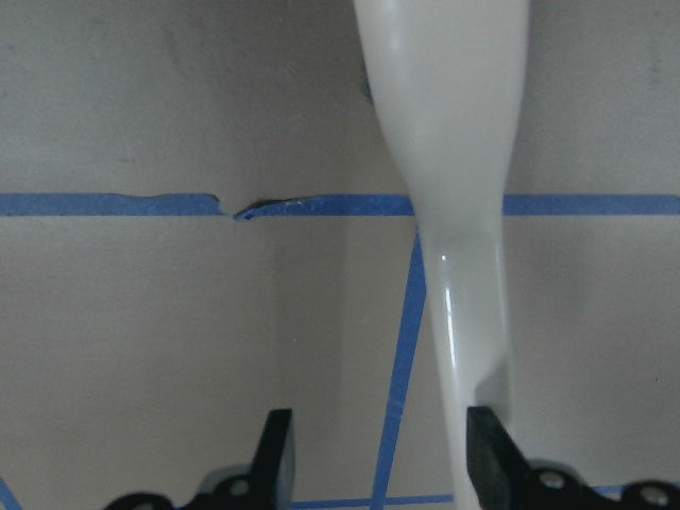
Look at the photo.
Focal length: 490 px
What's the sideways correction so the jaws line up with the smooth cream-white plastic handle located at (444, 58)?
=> 0.012 meters right, approximately.
